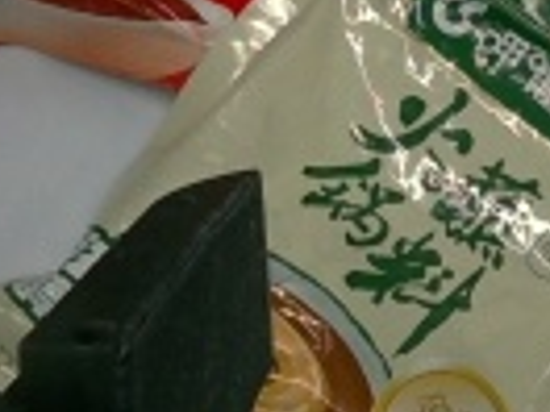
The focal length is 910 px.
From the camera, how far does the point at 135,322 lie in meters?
0.072

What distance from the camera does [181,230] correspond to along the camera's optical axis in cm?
8.7

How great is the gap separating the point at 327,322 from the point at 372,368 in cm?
1.3

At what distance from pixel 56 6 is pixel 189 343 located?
0.164 metres

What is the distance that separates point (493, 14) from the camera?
206 millimetres

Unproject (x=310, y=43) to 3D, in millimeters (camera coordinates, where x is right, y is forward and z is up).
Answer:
(9, 211, 37)

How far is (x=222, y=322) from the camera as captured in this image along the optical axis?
0.087m

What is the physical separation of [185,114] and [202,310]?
13.1 cm

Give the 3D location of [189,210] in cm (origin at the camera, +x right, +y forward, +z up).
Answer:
(-0.8, 9.2, 0.0)

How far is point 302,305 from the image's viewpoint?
180 millimetres

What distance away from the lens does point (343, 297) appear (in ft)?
0.598

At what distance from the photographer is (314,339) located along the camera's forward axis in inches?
6.98

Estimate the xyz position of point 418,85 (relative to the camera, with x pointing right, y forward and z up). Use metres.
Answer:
(0.034, 0.209, 0.028)

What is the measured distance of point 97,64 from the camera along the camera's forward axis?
0.229m

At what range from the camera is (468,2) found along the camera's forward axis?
0.208 metres
